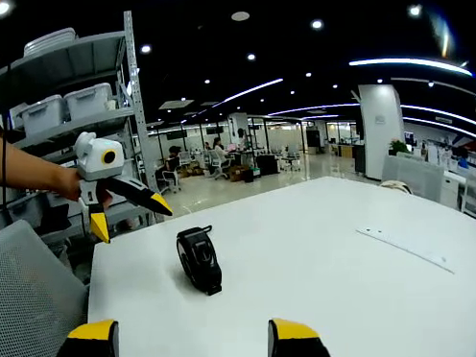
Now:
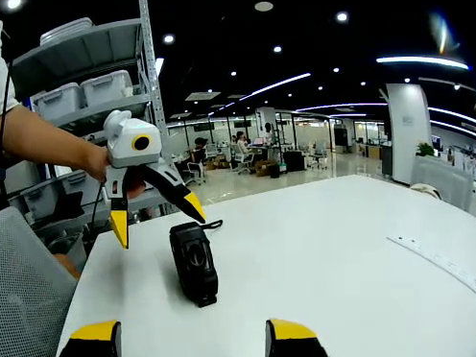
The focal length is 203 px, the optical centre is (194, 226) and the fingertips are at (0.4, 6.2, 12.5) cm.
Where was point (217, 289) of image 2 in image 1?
[220, 279]
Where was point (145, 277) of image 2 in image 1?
[154, 278]
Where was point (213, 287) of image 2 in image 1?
[217, 278]
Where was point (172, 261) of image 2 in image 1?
[177, 262]
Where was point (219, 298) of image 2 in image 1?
[222, 287]
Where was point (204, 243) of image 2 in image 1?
[209, 243]
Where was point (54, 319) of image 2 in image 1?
[71, 324]
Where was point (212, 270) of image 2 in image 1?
[216, 264]
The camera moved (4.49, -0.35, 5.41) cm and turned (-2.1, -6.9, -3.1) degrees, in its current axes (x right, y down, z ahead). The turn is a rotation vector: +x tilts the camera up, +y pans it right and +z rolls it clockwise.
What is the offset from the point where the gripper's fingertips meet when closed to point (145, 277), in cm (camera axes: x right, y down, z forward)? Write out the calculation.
Match in image 1: (154, 278)
Lens distortion: small
Corrected for the turn = (154, 278) rotated by (2.1, 6.9, 3.1) degrees = (177, 268)
Parallax in x = 177 - 145 = 32 px
Pixels from centre = 177 - 194 = -17 px
Depth = (focal length * move right - pixels from centre * move ahead) / parallax = (203 * 4.49 - (-17) * 5.41) / 32 = (911.47 - (-91.97)) / 32 = 1003.44 / 32 = 31.4 cm
Right of the camera ~ -8.0 cm
Down from the camera ~ 8.3 cm
Offset = (right, down, depth) - fingertips = (-8.0, 8.3, 31.4) - (0.4, 6.2, 12.5) = (-8.4, 2.1, 18.9) cm
Between the fingers? no
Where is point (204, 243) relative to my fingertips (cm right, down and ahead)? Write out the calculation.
Match in image 1: (209, 243)
Lens distortion: small
Corrected for the turn = (209, 243) rotated by (2.1, 6.9, 3.1) degrees = (233, 237)
Parallax in x = 233 - 204 = 29 px
Pixels from centre = 233 - 194 = 39 px
Depth = (focal length * move right - pixels from centre * move ahead) / parallax = (203 * 4.49 - 39 * 5.41) / 29 = (911.47 - 210.99) / 29 = 700.48 / 29 = 24.2 cm
Right of the camera = (x - centre x) * depth / focal length = (204 - 194) * 24.2 / 203 = 1.2 cm
Down from the camera = (y - centre y) * depth / focal length = (243 - 226) * 24.2 / 203 = 2.0 cm
Offset = (right, down, depth) - fingertips = (1.2, 2.0, 24.2) - (0.4, 6.2, 12.5) = (0.8, -4.2, 11.7) cm
Between the fingers? no
